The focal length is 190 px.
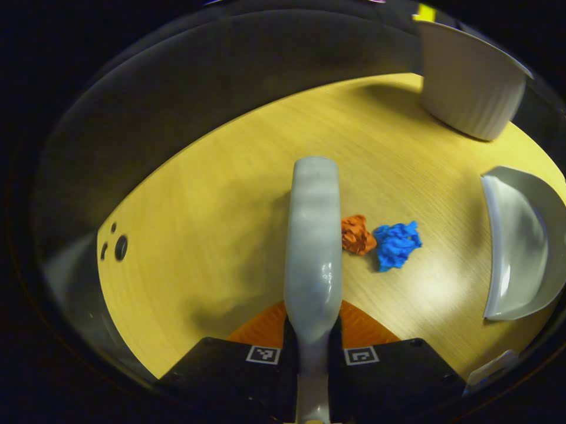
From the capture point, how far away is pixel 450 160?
0.18 m

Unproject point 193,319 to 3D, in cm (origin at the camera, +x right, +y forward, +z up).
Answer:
(-10.6, 16.2, -13.3)

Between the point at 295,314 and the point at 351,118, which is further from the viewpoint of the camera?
the point at 351,118

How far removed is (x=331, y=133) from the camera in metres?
0.24

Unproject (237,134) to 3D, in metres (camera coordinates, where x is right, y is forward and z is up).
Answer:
(-0.081, 0.288, 0.147)

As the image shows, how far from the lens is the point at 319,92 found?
31.4cm

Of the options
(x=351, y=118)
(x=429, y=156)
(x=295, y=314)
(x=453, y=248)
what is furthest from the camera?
(x=351, y=118)

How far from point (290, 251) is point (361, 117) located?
26.8 centimetres

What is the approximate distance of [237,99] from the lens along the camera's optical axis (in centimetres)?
28.1

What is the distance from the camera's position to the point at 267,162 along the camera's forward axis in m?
0.23

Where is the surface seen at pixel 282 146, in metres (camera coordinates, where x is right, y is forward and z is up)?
(-0.003, 0.244, 0.102)

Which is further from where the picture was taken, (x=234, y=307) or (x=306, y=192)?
(x=234, y=307)

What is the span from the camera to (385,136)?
218 mm

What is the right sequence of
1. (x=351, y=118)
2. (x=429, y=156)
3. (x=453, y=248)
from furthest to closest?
(x=351, y=118)
(x=429, y=156)
(x=453, y=248)

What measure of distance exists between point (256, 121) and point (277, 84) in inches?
4.04

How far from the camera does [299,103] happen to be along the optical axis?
0.30 metres

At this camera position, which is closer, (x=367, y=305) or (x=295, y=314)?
(x=295, y=314)

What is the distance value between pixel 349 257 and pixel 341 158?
13.5 centimetres

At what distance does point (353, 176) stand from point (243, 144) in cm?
17.2

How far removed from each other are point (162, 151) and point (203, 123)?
0.315ft

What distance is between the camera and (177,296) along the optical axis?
7.02 inches

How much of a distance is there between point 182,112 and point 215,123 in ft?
0.24

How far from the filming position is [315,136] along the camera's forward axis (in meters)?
0.24
